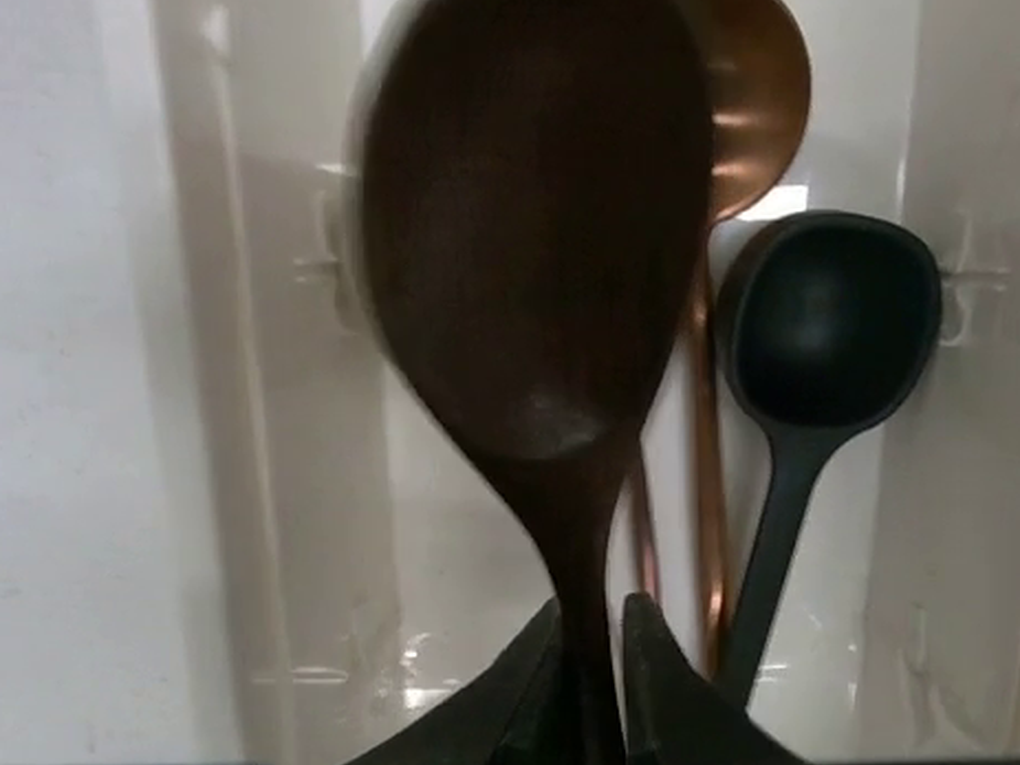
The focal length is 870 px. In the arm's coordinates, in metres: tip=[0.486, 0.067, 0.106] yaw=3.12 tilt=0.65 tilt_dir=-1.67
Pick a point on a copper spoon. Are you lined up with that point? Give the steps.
Copper spoon: pixel (743, 78)
Spot straight below the gripper: (595, 516)
Offset right in the picture ≈ 0.030 m
Offset up in the picture ≈ 0.095 m
Picture right, in the arm's axes = (cos(yaw), sin(yaw)) = (cos(3.12), sin(3.12)) = (-1.000, 0.022)
Picture up, in the arm's axes = (-sin(yaw), cos(yaw)) = (-0.022, -1.000)
Move = offset right × picture right + offset up × picture up = 0.030 × (-1.000, 0.022) + 0.095 × (-0.022, -1.000) = (-0.032, -0.094) m
New position = tip + move = (0.486, 0.067) + (-0.032, -0.094) = (0.454, -0.027) m
Length of the move = √((-0.032)² + (-0.094)²) = 0.099 m
Lined up (within 0.02 m)? 0.099 ≥ 0.02, so no
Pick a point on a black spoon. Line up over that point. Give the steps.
Black spoon: pixel (827, 320)
Spot straight below the gripper: (595, 516)
Offset right in the picture ≈ 0.048 m
Offset up in the picture ≈ 0.048 m
Picture right, in the arm's axes = (cos(yaw), sin(yaw)) = (cos(3.12), sin(3.12)) = (-1.000, 0.022)
Picture up, in the arm's axes = (-sin(yaw), cos(yaw)) = (-0.022, -1.000)
Move = offset right × picture right + offset up × picture up = 0.048 × (-1.000, 0.022) + 0.048 × (-0.022, -1.000) = (-0.049, -0.047) m
New position = tip + move = (0.486, 0.067) + (-0.049, -0.047) = (0.437, 0.020) m
Length of the move = √((-0.049)² + (-0.047)²) = 0.068 m
Lined up before moving (within 0.02 m)? 0.068 ≥ 0.02, so no
